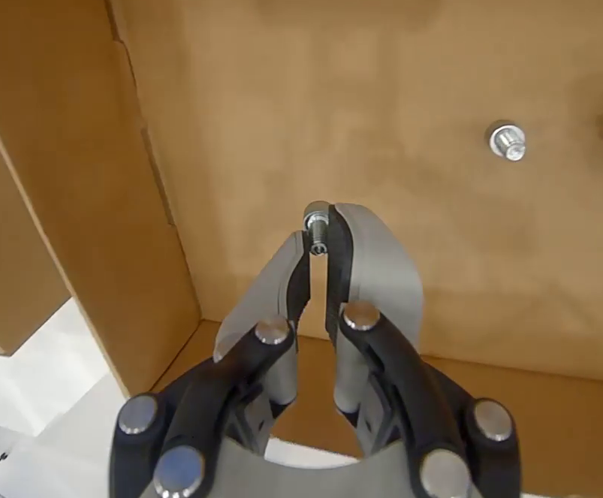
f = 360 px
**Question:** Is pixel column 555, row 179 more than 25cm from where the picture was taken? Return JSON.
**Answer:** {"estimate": false}

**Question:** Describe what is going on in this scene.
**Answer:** A grey and black two-fingered gripper reaches into an open brown cardboard box. A small silver metal fastener is at its fingertips, and another similar one rests on the cardboard to the right. Some white surface shows outside the box at the lower left.

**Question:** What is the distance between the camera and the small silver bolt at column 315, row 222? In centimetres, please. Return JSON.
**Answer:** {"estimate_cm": 12.2}

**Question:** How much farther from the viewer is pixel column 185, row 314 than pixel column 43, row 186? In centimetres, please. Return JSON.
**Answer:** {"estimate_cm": 9.2}

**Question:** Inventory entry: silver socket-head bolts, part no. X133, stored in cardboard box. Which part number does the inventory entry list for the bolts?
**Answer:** X133

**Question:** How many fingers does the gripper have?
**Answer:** Two fingers

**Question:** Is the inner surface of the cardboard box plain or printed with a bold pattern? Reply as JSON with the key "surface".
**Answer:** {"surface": "plain"}

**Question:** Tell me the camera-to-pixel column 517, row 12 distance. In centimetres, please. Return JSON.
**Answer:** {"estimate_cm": 11.4}

